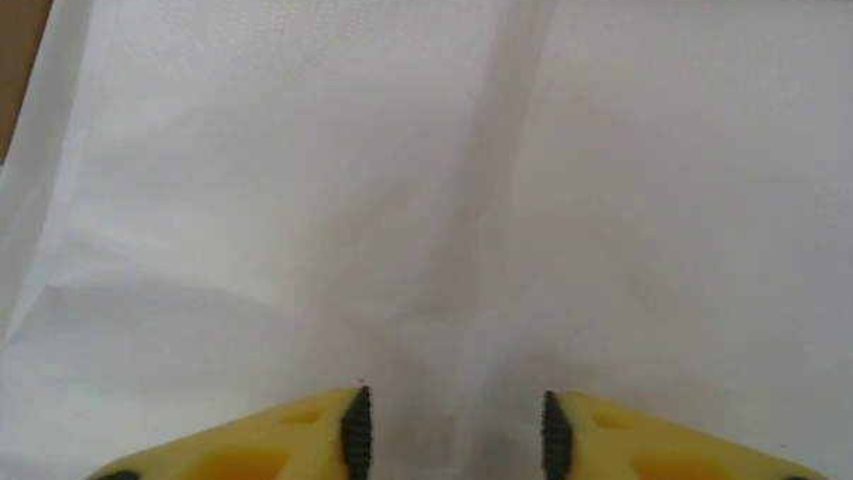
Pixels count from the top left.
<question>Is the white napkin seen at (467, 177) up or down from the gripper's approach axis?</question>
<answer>up</answer>
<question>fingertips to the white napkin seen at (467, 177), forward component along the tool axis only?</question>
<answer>~31 millimetres</answer>
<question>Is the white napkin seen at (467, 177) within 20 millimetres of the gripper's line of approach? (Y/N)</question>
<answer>N</answer>
